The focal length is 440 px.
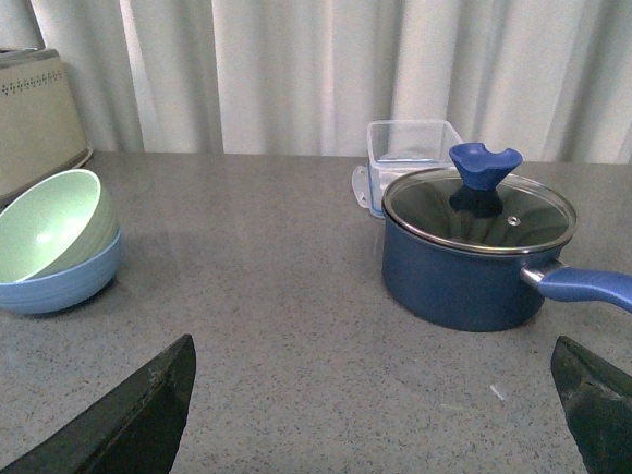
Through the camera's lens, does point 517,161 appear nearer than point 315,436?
No

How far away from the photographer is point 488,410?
298mm

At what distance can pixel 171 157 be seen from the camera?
2.589 ft

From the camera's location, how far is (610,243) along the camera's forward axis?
19.61 inches

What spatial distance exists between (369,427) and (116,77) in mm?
728

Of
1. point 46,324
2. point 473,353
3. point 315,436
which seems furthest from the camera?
point 46,324

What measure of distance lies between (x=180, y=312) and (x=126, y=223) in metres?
0.218

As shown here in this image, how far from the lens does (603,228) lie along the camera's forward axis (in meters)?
0.530

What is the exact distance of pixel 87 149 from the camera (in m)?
0.771

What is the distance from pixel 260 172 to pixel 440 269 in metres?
0.435

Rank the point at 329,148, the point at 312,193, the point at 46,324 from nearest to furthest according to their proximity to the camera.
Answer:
the point at 46,324, the point at 312,193, the point at 329,148

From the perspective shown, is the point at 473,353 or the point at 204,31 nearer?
the point at 473,353

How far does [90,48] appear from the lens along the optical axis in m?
0.730

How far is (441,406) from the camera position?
30.2cm

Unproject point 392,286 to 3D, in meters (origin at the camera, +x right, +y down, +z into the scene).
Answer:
(0.072, 0.046, 0.405)

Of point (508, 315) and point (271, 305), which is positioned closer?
point (508, 315)

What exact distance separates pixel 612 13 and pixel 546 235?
1.797 ft

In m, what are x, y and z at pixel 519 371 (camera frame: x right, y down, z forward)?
(0.158, 0.104, 0.328)

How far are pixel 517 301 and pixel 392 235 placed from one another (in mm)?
116

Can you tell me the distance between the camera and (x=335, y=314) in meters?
0.394

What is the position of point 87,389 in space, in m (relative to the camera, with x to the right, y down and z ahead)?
(-0.172, 0.115, 0.326)

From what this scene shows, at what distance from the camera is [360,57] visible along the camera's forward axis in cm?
68.5

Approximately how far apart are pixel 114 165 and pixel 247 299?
18.97 inches
